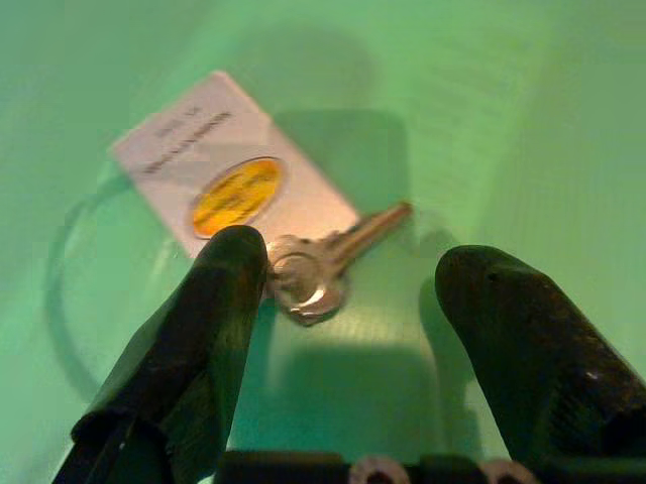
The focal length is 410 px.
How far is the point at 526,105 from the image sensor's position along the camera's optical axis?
13.7 cm

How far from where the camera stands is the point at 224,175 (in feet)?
0.431

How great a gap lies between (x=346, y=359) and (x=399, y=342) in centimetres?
1.5

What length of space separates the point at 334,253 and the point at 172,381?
0.208ft

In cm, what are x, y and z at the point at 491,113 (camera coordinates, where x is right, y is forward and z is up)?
(5.7, 13.7, 4.2)

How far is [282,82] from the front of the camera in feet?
0.480

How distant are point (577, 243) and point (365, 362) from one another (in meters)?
0.072

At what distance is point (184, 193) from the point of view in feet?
0.431

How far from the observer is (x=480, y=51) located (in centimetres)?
14.6

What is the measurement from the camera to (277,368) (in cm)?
11.0

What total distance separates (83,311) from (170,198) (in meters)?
0.044

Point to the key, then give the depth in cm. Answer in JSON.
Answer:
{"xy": [328, 264], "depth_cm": 11.3}

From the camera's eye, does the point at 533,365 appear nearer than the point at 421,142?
Yes

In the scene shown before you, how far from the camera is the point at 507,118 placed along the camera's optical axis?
136 millimetres

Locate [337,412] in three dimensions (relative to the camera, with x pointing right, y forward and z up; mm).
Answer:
(4, 105, -45)

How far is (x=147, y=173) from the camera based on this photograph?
0.136 meters

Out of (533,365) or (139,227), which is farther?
(139,227)
